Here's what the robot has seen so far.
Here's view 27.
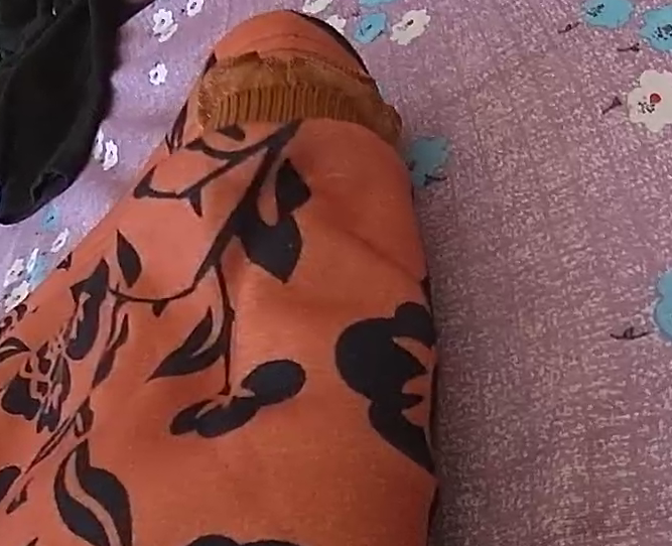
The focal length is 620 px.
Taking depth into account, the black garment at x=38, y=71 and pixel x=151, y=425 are 0.437 m apart.
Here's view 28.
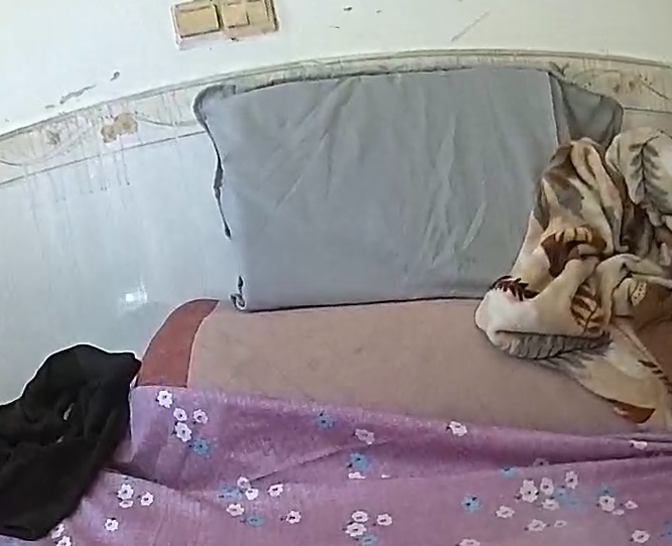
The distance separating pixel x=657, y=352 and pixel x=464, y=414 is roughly 0.297 m.
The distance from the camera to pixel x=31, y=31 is 1.049 m.
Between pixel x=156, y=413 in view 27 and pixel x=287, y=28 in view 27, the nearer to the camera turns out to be pixel x=156, y=413 in view 27.
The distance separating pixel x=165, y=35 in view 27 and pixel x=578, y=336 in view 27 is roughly 0.375 m.
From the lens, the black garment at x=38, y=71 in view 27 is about 0.451 m away.
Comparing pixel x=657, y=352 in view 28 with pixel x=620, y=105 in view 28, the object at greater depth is pixel x=620, y=105 in view 28.
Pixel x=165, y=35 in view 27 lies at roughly 0.407 m from the camera.
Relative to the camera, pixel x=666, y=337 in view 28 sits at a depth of 0.768 m.
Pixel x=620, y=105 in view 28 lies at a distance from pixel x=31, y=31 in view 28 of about 1.046 m.
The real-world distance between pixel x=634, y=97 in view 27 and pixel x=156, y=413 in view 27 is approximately 0.141 m.
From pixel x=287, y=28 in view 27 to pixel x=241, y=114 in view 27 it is 0.037 m.
